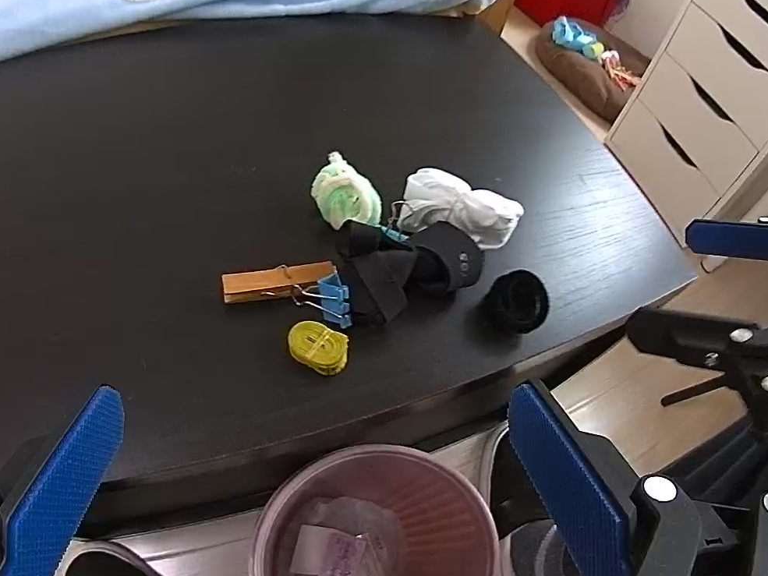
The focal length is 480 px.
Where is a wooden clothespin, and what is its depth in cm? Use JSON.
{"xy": [276, 283], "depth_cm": 24.9}
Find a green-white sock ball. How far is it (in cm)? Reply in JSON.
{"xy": [346, 195], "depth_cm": 26.8}
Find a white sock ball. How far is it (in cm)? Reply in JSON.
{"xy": [459, 206], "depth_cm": 26.6}
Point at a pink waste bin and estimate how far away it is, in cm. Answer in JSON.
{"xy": [373, 556], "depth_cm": 46.2}
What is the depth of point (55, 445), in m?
0.083
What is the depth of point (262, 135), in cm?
33.3
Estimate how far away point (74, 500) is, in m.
0.083
